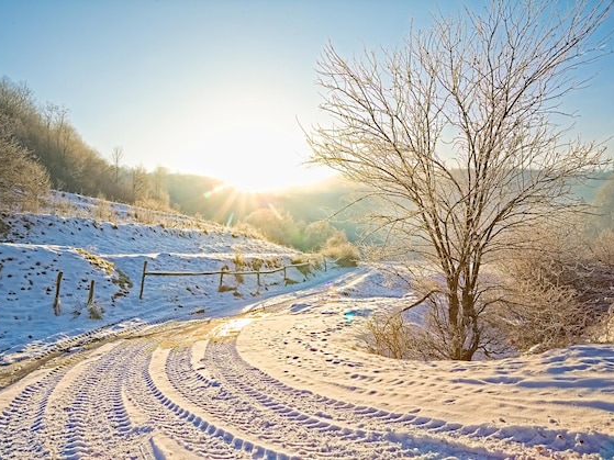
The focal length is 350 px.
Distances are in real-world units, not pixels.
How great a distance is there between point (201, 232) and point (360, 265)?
69.4 ft

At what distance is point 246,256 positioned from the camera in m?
24.1

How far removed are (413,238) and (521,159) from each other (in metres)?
2.28

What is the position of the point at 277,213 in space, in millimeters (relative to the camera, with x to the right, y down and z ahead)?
(-4870, -2652, 55888)

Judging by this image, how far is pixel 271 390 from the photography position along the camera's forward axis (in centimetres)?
433

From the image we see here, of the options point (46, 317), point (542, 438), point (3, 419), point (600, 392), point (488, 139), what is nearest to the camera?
point (542, 438)

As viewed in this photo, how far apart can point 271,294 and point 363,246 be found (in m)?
11.5

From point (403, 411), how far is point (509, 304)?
4.57 meters

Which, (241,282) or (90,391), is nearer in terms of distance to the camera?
(90,391)

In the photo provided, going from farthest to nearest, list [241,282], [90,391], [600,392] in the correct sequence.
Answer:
[241,282] > [90,391] > [600,392]

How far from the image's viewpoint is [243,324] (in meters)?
9.82

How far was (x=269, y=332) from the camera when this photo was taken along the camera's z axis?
830 centimetres

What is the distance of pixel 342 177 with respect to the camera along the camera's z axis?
7052 millimetres

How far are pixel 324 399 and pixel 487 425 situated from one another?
5.51 feet

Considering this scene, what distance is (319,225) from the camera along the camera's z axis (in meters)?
7.47

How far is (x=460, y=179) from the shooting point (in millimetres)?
6610

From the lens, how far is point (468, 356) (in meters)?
6.83

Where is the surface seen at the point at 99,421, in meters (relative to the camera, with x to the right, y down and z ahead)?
(-2.27, 2.09, 3.68)

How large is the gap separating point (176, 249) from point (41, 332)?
1317 cm

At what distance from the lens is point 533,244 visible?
21.7ft

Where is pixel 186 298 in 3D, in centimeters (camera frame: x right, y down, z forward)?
(-527, 297, 1483)

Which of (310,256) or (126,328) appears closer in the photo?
(126,328)

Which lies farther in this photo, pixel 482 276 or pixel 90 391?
pixel 482 276
